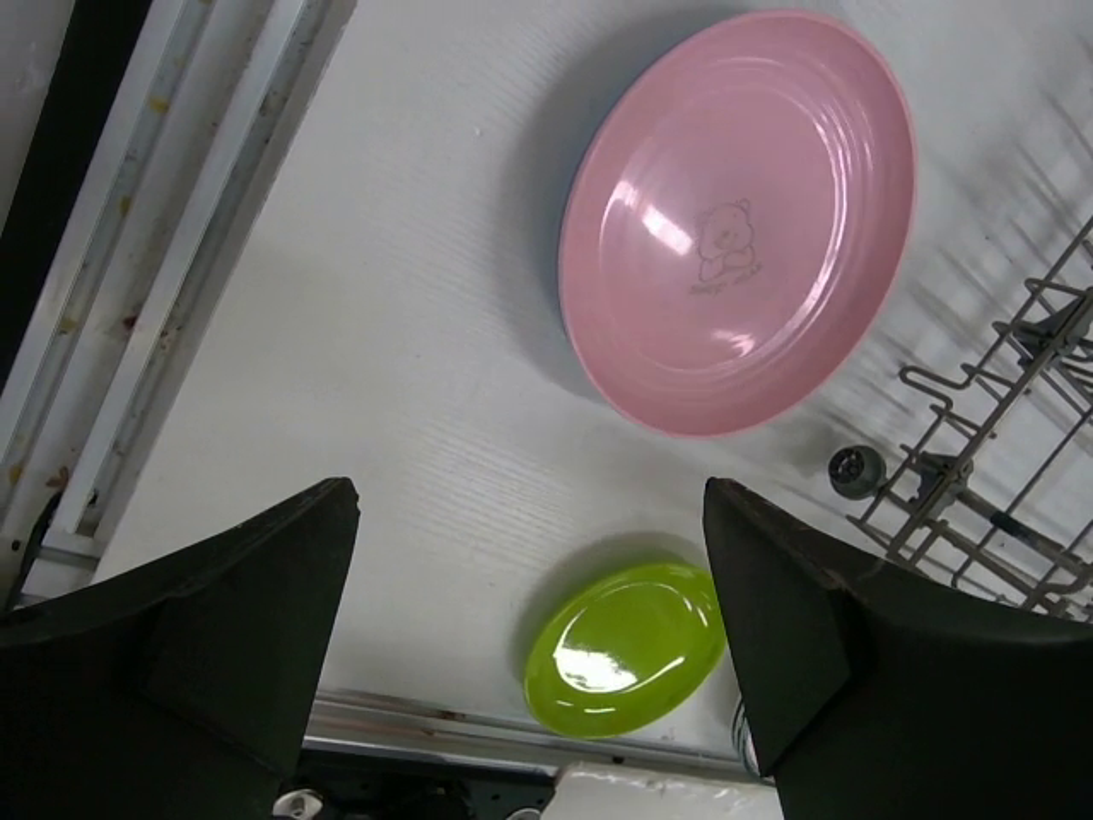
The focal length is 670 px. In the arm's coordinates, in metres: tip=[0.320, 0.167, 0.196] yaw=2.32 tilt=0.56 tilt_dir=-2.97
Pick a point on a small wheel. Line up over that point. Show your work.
Small wheel: at (856, 468)
Where the gripper would land: (408, 298)
Offset right in the picture: about 0.264 m
Offset up in the picture: about -0.126 m
Picture right, in the arm's axes = (cos(yaw), sin(yaw)) = (cos(2.32), sin(2.32)) = (-0.681, 0.732)
Picture up, in the arm's axes = (-sin(yaw), cos(yaw)) = (-0.732, -0.681)
Move = offset right * picture right + offset up * picture up = 0.264 * (-0.681, 0.732) + (-0.126) * (-0.732, -0.681) = (-0.088, 0.279) m
Target = tip + move = (0.320, 0.167) + (-0.088, 0.279) = (0.232, 0.446) m
Length of the move = sqrt((-0.088)^2 + 0.279^2) = 0.293 m
Lined up already (within 0.02 m)? 0.293 >= 0.02, so no
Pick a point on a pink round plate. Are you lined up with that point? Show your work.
Pink round plate: at (742, 200)
Where the gripper would land: (408, 298)
Offset right in the picture: about 0.165 m
Offset up in the picture: about 0.039 m
Picture right, in the arm's axes = (cos(yaw), sin(yaw)) = (cos(2.32), sin(2.32)) = (-0.681, 0.732)
Picture up, in the arm's axes = (-sin(yaw), cos(yaw)) = (-0.732, -0.681)
Move = offset right * picture right + offset up * picture up = 0.165 * (-0.681, 0.732) + 0.039 * (-0.732, -0.681) = (-0.141, 0.094) m
Target = tip + move = (0.320, 0.167) + (-0.141, 0.094) = (0.179, 0.261) m
Length of the move = sqrt((-0.141)^2 + 0.094^2) = 0.169 m
Lined up (within 0.02 m)? 0.169 >= 0.02, so no
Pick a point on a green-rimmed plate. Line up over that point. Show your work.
Green-rimmed plate: at (627, 650)
Where the gripper would land: (408, 298)
Offset right in the picture: about 0.128 m
Offset up in the picture: about -0.258 m
Picture right, in the arm's axes = (cos(yaw), sin(yaw)) = (cos(2.32), sin(2.32)) = (-0.681, 0.732)
Picture up, in the arm's axes = (-sin(yaw), cos(yaw)) = (-0.732, -0.681)
Move = offset right * picture right + offset up * picture up = 0.128 * (-0.681, 0.732) + (-0.258) * (-0.732, -0.681) = (0.102, 0.269) m
Target = tip + move = (0.320, 0.167) + (0.102, 0.269) = (0.422, 0.436) m
Length of the move = sqrt(0.102^2 + 0.269^2) = 0.288 m
Lined up already (within 0.02 m)? 0.288 >= 0.02, so no
